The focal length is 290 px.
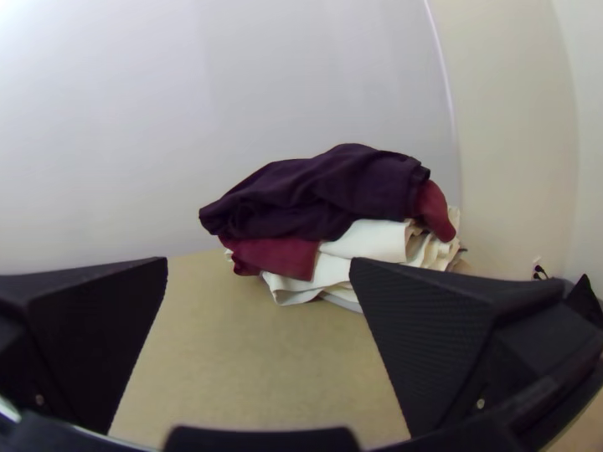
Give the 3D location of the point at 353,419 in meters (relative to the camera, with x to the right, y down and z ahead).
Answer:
(0.044, 0.148, 0.181)

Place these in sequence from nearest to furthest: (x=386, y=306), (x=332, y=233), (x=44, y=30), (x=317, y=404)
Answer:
(x=386, y=306) < (x=317, y=404) < (x=332, y=233) < (x=44, y=30)

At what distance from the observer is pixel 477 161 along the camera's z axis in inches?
24.77

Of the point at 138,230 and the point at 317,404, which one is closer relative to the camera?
the point at 317,404

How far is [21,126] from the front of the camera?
0.441 meters

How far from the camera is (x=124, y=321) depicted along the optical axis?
6.8cm

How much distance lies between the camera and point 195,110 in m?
0.544

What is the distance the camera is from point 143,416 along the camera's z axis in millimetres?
186

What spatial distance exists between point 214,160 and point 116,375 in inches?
22.56

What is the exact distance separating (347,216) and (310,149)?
1.179 feet

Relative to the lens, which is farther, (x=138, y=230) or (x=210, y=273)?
(x=138, y=230)

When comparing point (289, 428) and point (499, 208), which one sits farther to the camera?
point (499, 208)

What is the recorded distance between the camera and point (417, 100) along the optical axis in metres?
0.637

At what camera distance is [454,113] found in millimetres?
645

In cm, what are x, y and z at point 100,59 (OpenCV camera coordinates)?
(-44.7, -37.1, 44.9)

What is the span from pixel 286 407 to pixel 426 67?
76.8 centimetres

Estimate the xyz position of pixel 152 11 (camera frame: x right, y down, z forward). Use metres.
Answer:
(-0.318, -0.473, 0.440)

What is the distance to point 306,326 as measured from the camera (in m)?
0.302

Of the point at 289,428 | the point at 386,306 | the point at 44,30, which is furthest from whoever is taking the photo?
the point at 44,30

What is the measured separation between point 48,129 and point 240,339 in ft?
2.213

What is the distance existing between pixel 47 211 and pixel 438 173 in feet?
3.450

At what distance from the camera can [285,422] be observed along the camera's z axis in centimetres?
18.7

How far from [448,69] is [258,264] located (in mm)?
680
